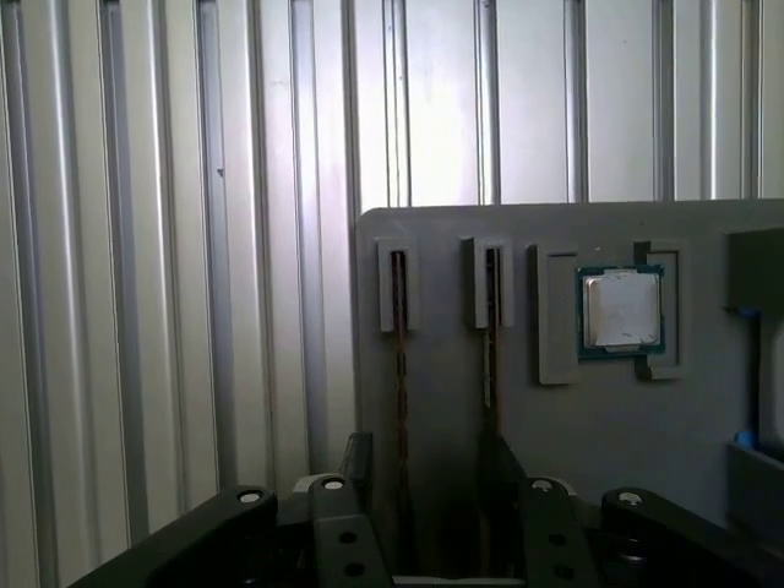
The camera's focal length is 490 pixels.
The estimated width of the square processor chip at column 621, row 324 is 3.4 cm.
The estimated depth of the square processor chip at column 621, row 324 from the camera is 19.6 cm.
